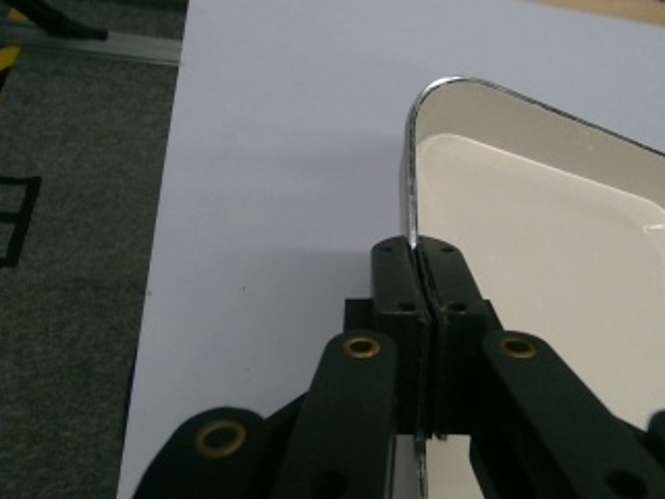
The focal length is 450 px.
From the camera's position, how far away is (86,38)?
1213 mm

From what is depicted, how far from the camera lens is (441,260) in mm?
94

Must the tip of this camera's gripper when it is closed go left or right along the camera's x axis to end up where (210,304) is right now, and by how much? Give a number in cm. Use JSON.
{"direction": "left", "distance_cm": 6.3}

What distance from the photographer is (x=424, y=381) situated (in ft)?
0.265

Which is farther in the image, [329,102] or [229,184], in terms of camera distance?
[329,102]

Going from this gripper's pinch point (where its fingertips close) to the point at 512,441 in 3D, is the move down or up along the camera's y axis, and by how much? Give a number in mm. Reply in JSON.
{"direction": "down", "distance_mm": 19}

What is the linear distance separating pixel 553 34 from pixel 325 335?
29.3cm

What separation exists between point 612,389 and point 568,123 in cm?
10.1

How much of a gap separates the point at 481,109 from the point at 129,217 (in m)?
0.880

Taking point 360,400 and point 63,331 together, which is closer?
point 360,400

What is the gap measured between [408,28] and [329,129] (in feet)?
0.392

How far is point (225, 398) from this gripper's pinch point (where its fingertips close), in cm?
7.8

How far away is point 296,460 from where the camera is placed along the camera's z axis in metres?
0.051

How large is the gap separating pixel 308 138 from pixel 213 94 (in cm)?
5.5

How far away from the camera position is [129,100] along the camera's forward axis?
3.612ft

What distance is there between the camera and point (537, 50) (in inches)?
11.84

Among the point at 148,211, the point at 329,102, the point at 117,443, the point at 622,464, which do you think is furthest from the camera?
the point at 148,211

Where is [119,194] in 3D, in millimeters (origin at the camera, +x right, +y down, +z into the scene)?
(-430, -112, 949)

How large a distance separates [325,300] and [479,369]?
0.106m

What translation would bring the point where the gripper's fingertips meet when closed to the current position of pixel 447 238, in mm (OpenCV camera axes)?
(24, -11, 49)

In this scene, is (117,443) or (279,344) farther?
(117,443)

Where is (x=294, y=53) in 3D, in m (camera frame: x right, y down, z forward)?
(-0.022, -0.114, 0.262)

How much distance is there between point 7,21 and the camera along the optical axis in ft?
3.866

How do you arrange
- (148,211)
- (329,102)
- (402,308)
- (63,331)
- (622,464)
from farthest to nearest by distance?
(148,211) > (63,331) > (329,102) > (402,308) > (622,464)

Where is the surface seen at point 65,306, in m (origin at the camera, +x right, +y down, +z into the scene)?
(-0.456, 0.098, 0.808)

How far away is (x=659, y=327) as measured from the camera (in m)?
0.169

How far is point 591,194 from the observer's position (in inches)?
7.21
